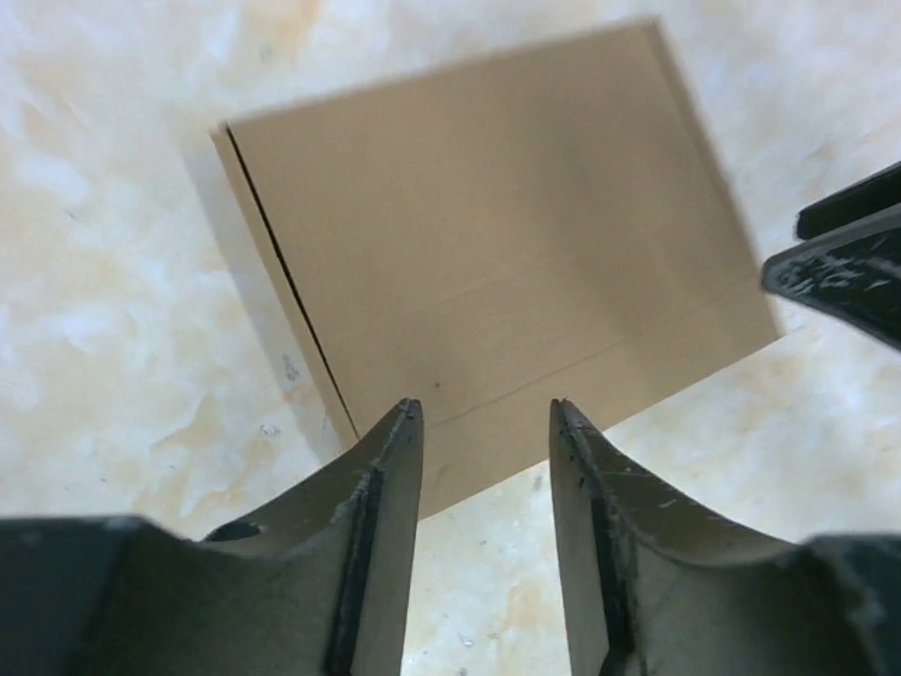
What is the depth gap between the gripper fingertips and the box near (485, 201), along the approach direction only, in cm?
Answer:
11.5 cm
